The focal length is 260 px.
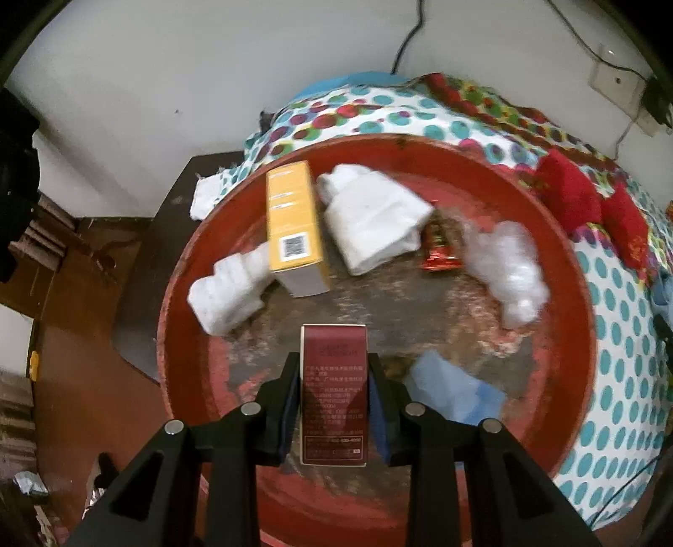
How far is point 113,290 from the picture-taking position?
1011 millimetres

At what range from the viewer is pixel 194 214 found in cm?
42.7

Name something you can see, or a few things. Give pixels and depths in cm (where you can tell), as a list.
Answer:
- dark wooden table [139,261]: 43.0 cm
- yellow box [294,227]: 15.3 cm
- worn red round tray [564,269]
- light blue cloth [456,389]: 12.1 cm
- dark red box [334,386]: 9.9 cm

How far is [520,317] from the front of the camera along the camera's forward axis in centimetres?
13.9

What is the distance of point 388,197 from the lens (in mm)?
162

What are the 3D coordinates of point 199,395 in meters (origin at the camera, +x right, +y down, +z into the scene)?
(-0.102, 0.081, 0.168)

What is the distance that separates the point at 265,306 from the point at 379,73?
12.47 inches

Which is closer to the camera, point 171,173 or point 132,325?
point 132,325

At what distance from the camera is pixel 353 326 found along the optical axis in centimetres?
10.8

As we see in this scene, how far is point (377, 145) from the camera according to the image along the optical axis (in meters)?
0.20

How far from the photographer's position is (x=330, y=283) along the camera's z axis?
0.610ft

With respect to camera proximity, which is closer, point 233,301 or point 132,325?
point 233,301

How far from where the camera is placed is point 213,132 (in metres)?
0.44

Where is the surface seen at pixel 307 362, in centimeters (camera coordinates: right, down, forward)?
(-1.0, 3.0, 10.2)

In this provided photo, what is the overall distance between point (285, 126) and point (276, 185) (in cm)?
14.1

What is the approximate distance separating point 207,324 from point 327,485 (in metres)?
0.14

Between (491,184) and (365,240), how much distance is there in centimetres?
12.8

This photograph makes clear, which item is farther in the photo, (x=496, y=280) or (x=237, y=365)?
(x=237, y=365)
